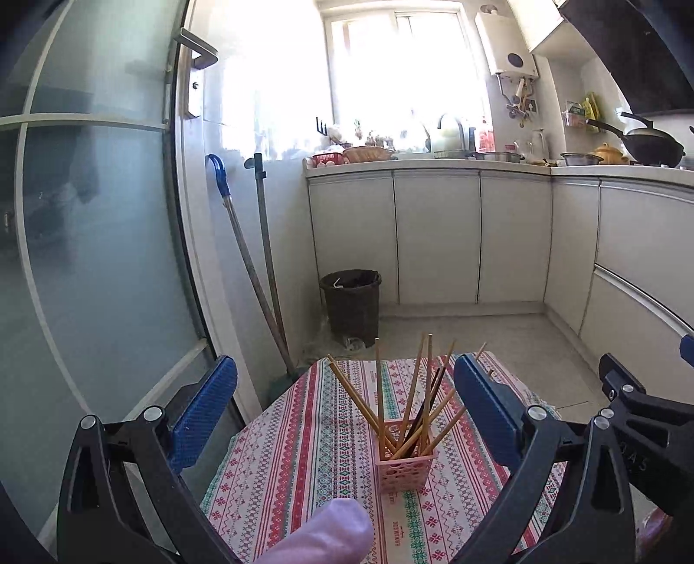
Question: Looking at this photo, what's the depth of the spot at x=503, y=135? Spell it out.
Answer: one thousand three hundred six millimetres

Question: how far apart the spot at x=503, y=135 and the spot at x=263, y=224
Spell it out.
Answer: one thousand five hundred ninety-seven millimetres

Question: Distance from the spot at x=337, y=240 to the spot at x=393, y=417? Spell it out.
Answer: nine hundred twenty-eight millimetres

Question: Which is closest to the camera between the spot at x=393, y=417 and the spot at x=416, y=72?
Answer: the spot at x=393, y=417

Question: By how much does the camera's distance to the spot at x=337, y=240 exceed its distance to the spot at x=263, y=224? Spell it out.
Answer: five hundred ninety-seven millimetres

Question: How far does the spot at x=246, y=96 lie from the point of view of this shot? Spell it out.
Answer: six hundred thirty-nine millimetres

